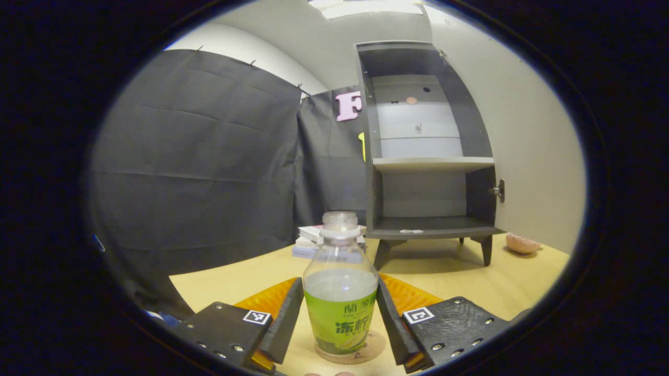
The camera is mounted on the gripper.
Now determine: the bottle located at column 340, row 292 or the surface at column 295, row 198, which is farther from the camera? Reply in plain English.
Probably the surface at column 295, row 198.

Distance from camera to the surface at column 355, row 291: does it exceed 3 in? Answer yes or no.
Yes

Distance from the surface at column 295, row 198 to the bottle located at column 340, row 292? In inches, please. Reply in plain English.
Around 42.3 in, point to point.

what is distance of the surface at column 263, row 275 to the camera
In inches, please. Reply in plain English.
Close to 15.4 in.

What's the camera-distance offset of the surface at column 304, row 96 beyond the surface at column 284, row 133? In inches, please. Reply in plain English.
It's 10.4 in farther away.

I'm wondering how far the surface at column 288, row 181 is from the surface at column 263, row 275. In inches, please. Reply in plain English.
Close to 31.9 in.

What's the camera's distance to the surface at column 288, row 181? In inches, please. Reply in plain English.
The camera is 43.9 in from the surface at column 288, row 181.

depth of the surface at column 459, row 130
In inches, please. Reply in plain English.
About 21.2 in.

